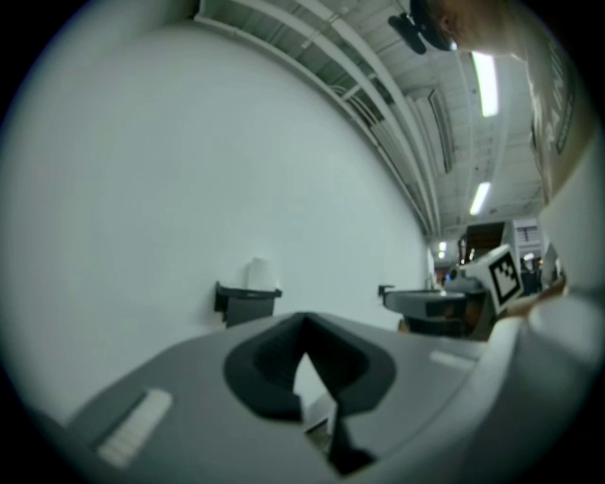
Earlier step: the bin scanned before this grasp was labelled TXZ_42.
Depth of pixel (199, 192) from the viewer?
35.9 cm.
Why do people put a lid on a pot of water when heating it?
The lid traps heat and steam, so the water boils sooner.
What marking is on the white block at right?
It has a black-and-white square marker pattern, like a fiducial tag.
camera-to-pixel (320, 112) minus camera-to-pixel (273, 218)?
27.6 cm.
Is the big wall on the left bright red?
No, it's white.
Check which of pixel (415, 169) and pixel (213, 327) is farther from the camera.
Pixel (415, 169).
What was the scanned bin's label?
TXZ_42
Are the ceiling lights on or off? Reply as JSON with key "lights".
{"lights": "on"}
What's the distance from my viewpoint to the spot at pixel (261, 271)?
40.5 cm.
